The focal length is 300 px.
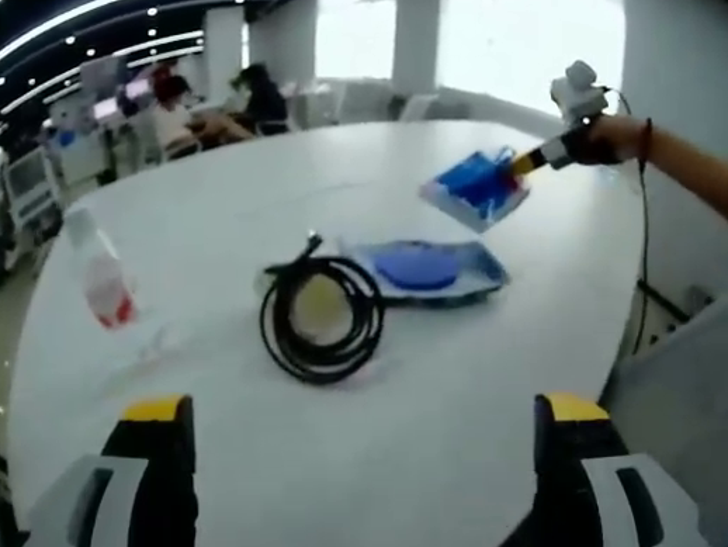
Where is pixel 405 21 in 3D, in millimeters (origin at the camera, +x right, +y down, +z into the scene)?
(433, -2585, 2237)

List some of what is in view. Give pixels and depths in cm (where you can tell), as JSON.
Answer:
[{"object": "small water bottle", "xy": [103, 273]}, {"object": "big white table", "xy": [364, 463], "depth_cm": 19.4}, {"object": "blue disc", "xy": [427, 269], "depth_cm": 37.1}, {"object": "black coiled cable", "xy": [319, 318]}]

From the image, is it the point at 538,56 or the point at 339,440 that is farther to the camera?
the point at 538,56

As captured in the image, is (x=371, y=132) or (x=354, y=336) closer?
(x=354, y=336)

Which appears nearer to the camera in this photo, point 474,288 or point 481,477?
point 481,477

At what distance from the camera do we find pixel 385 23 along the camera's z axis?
98.85 inches

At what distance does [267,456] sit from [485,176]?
36.8cm

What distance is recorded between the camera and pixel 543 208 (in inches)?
23.33

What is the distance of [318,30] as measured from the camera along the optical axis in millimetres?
3275

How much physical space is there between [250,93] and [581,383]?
2685 mm

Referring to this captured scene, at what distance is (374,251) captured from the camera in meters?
0.40

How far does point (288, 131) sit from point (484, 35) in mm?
1982

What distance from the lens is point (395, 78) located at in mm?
2705

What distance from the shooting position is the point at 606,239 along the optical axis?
0.51 meters

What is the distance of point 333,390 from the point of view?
24.6 centimetres

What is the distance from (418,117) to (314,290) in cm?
148.7

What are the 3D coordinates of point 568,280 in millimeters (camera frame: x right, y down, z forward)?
(314, 11, 381)

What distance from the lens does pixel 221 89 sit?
4.15 metres
